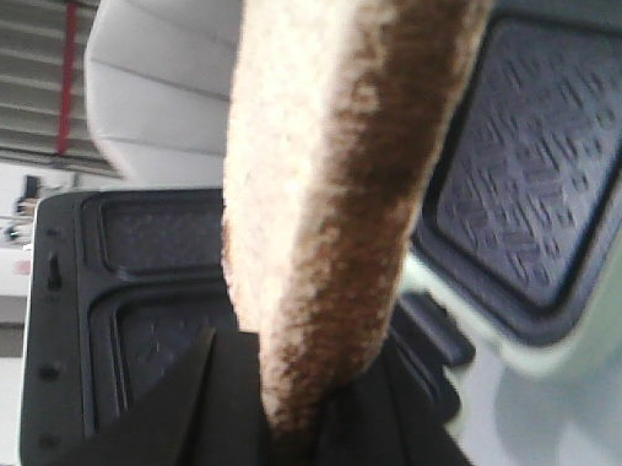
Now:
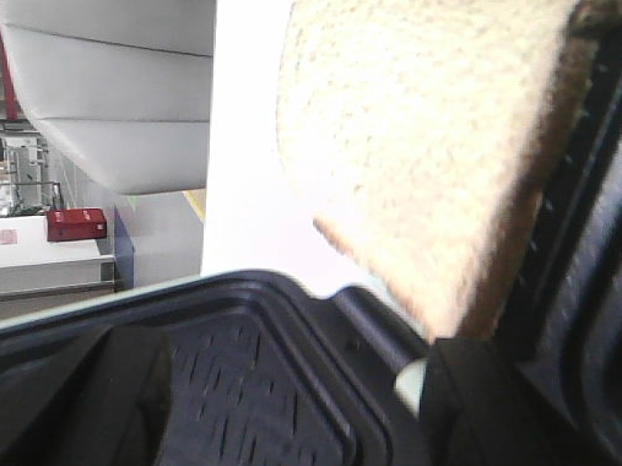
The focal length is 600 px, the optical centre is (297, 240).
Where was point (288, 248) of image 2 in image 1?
hidden
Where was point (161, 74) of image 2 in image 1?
[208, 114]
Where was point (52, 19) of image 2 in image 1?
[128, 59]
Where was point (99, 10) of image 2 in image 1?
[167, 57]
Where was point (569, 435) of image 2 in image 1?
on the gripper
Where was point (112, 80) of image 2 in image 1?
[167, 114]
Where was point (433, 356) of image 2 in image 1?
on the gripper
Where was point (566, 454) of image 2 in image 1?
on the gripper
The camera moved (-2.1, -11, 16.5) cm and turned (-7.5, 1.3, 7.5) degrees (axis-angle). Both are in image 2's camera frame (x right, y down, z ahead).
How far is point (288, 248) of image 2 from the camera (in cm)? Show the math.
Same point in image 1: hidden, so can't triangulate
Depth ≈ 44.6 cm
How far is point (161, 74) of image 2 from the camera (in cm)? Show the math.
Same point in image 1: (208, 114)
Lens distortion: small
Corrected for the turn = (208, 114) rotated by (7.5, -1.3, -7.5) degrees = (169, 43)
Disparity in y = 43 - 74 = -31 px
Pixels from centre = 43 - 240 = -197 px
Depth = (focal length · move down - pixels from centre · move ahead) / disparity = (600 · (-11) - (-197) · 16.5) / (-31) = (-6600 - (-3250.5)) / (-31) = -3349.5 / (-31) = 108.0 cm
